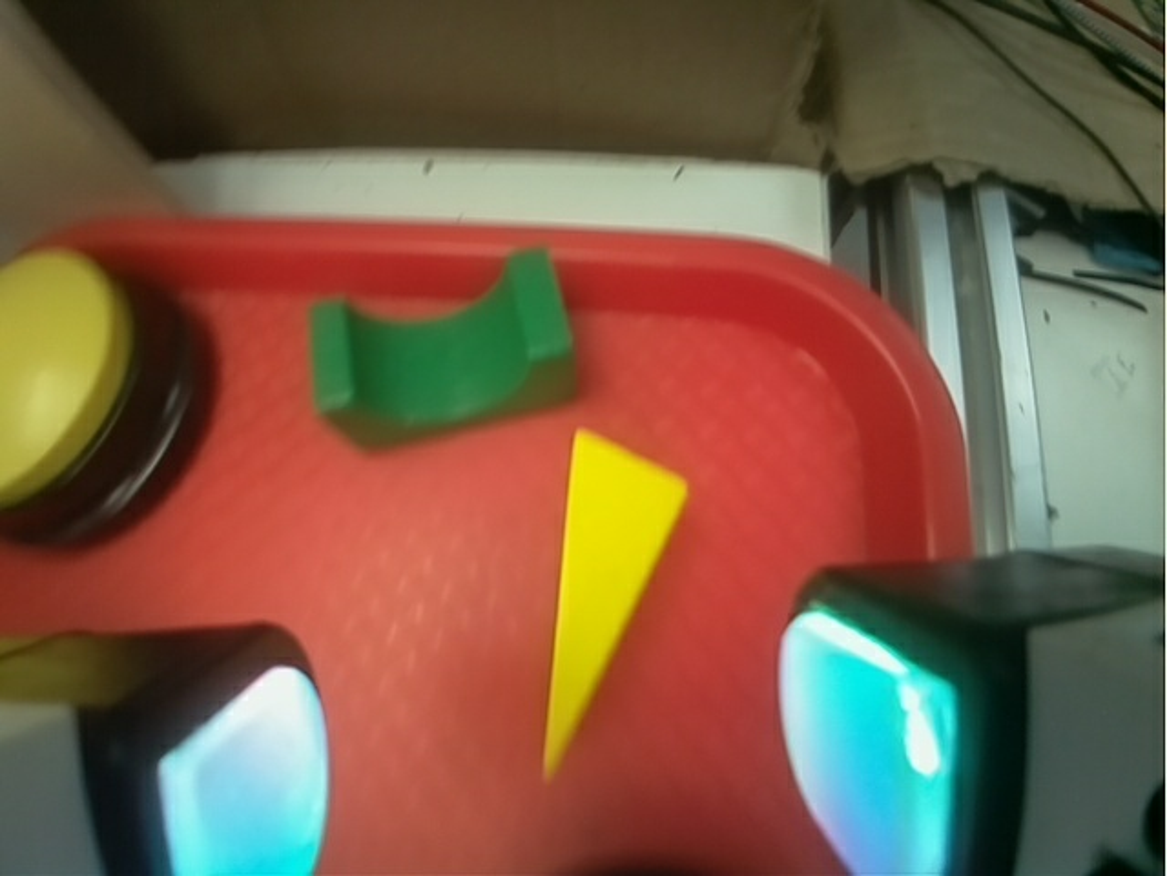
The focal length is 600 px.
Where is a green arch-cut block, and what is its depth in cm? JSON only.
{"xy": [445, 358], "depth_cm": 15.8}
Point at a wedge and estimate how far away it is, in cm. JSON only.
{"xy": [604, 568], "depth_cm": 12.2}
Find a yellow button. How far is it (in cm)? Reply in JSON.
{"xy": [53, 373], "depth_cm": 14.5}
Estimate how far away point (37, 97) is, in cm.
13.8
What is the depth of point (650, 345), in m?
0.171
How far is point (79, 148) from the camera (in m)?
0.156
